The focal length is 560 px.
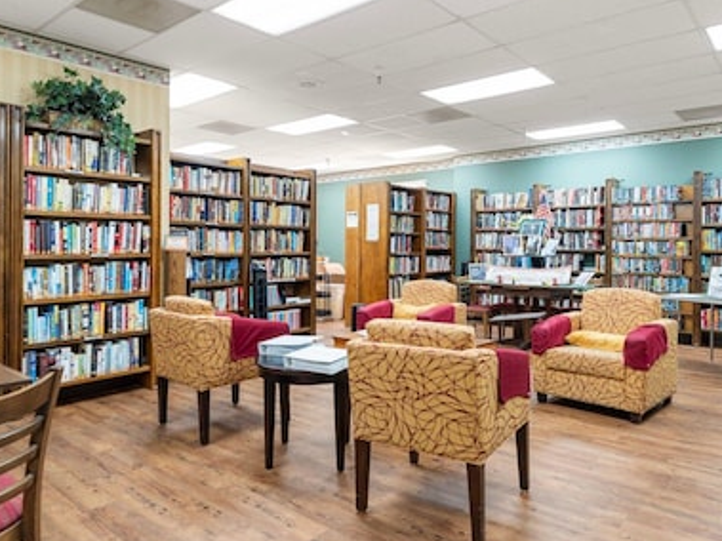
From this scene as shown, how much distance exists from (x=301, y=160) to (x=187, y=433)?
7.82 m

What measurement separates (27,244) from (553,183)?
7250 mm

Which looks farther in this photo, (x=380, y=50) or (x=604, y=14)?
(x=380, y=50)

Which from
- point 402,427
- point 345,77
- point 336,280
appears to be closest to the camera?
point 402,427

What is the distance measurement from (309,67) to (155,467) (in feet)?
11.8

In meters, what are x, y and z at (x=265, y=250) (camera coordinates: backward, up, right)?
(-6.46, 0.25, -1.10)

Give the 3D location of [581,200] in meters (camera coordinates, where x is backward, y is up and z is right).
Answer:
(-8.17, 1.04, 3.23)

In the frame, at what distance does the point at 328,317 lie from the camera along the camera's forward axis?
9.92m

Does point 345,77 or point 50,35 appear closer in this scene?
point 50,35

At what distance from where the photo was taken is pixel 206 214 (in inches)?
227

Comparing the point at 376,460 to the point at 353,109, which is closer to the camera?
the point at 376,460

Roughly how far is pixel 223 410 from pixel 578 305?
17.4 feet

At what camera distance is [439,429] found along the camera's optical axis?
2496mm

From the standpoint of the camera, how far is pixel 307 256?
22.7ft

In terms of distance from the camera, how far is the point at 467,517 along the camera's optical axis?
2.67m

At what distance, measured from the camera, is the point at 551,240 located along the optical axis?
22.5 ft

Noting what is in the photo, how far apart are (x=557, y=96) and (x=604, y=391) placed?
3.38 meters

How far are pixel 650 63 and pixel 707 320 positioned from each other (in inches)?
145

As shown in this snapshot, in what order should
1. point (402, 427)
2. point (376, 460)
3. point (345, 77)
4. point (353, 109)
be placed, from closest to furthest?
point (402, 427) < point (376, 460) < point (345, 77) < point (353, 109)

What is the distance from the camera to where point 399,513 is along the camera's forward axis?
2704mm

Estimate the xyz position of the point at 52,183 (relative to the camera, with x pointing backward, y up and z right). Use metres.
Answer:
(-4.26, 0.68, -2.38)

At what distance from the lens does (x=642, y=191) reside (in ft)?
25.0

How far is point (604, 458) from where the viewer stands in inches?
134
